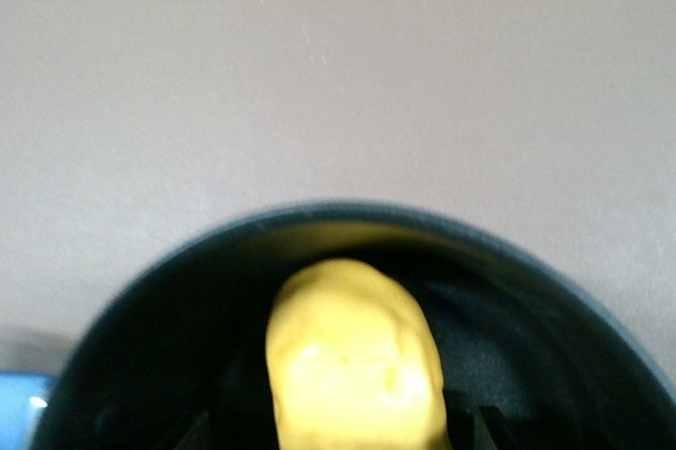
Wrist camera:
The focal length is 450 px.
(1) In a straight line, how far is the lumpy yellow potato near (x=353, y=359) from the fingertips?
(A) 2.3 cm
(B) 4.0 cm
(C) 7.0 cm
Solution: (B) 4.0 cm
